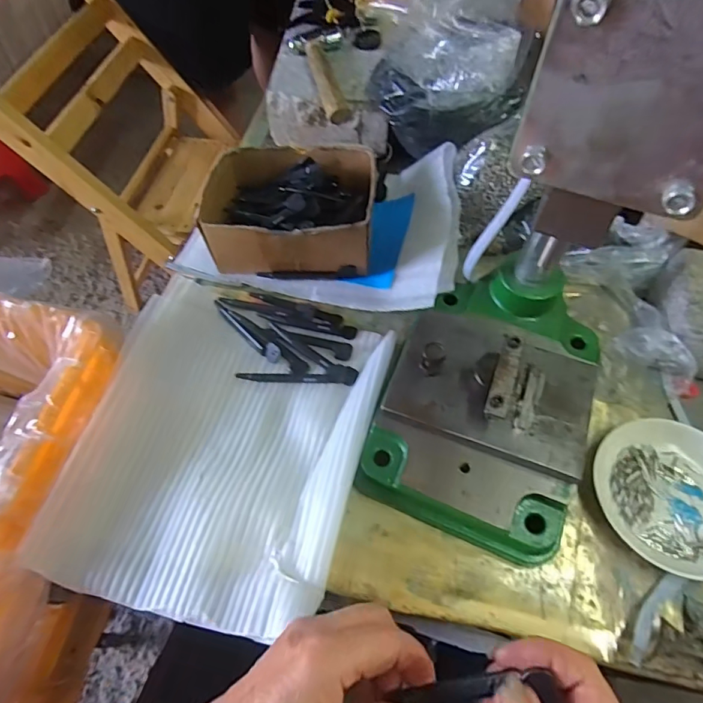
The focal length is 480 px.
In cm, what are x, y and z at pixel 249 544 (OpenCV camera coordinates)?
(-7.3, 13.9, 34.4)

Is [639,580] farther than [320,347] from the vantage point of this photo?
No

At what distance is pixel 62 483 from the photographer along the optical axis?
35.8cm

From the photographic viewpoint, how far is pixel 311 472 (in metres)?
0.374

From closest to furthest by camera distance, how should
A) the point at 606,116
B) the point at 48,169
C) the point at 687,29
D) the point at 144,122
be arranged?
the point at 687,29 < the point at 606,116 < the point at 48,169 < the point at 144,122

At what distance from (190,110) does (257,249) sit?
68.7 cm

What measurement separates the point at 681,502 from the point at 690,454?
0.042 m

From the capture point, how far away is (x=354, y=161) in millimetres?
488

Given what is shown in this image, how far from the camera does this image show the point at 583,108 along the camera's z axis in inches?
6.85

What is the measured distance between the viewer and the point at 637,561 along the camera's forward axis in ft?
1.151

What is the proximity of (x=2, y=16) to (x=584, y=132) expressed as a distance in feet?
5.007

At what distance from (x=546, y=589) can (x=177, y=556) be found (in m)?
0.266

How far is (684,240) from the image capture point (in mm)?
444

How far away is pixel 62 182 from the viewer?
0.735 m

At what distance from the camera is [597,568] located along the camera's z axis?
1.156ft

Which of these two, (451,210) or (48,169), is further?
(48,169)

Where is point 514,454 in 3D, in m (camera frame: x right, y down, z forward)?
(0.119, 0.075, 0.349)

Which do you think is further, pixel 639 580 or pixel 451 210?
pixel 451 210

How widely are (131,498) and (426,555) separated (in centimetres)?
22.9

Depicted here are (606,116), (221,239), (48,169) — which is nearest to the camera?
(606,116)

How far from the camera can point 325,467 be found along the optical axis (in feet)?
1.222

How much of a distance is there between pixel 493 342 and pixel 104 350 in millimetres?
332

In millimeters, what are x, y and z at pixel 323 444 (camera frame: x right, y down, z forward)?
(-23, 76, 387)
